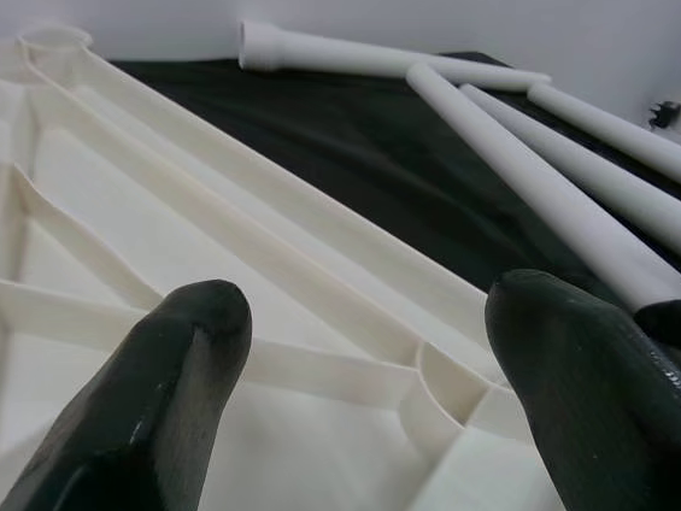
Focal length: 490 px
Give the 3D distance separating the spot at 235,229 and the spot at 241,72. (in cm)
=> 33.5
quick q: the spot at 241,72 farther from cam than the spot at 339,160? (Y/N)
=> Y
camera to the spot at 351,507 distance pls
(in cm)
=> 18.3
What's the length of the vector from the spot at 339,160 to the spot at 351,507, in cm?
=> 30.7
